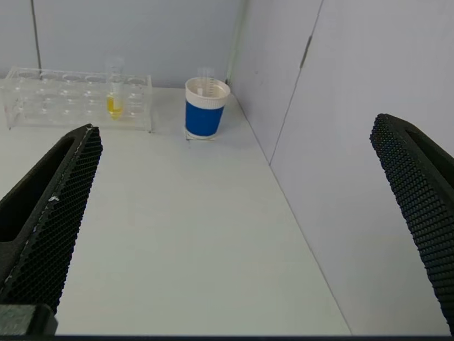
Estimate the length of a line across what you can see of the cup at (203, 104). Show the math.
Real size ≈ 6.6 cm
Edges: (186, 104), (225, 104)
Size in pixels = 225 − 186 = 39 px
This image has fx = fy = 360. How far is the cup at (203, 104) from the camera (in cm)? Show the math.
Depth = focal length × real size / size in pixels = 360 × 6.6 / 39 = 60.9 cm
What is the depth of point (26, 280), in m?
0.074
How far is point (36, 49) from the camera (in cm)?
70.3
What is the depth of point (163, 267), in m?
0.423
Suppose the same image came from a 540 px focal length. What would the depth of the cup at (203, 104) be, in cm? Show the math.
Depth = focal length × real size / size in pixels = 540 × 6.6 / 39 = 91.4 cm
